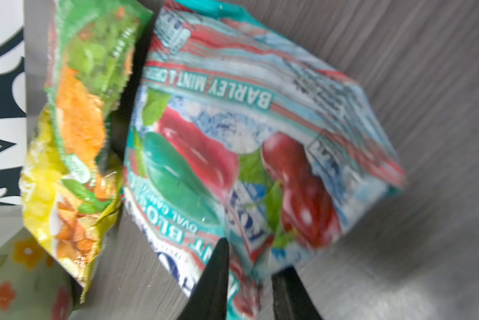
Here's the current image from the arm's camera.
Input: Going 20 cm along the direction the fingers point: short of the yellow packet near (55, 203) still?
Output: no
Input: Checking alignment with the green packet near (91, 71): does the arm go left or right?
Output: In the photo, the green packet near (91, 71) is found to the left of the gripper.
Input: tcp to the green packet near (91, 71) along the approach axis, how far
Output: In the pointing direction, the distance still to close between the jaws and the green packet near (91, 71) is 6 cm.
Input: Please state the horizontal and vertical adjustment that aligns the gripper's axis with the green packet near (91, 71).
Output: The sideways and vertical offset from the gripper's axis to the green packet near (91, 71) is 9 cm left and 6 cm up.
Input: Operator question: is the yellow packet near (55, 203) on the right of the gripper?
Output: no
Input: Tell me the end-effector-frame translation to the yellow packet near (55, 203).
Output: In the gripper's frame, the offset from the fingertips to the yellow packet near (55, 203) is 16 cm left, 4 cm down and 8 cm forward.
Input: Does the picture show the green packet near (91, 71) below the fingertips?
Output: No.
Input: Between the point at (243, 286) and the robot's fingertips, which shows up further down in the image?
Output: The point at (243, 286) is further down in the image.
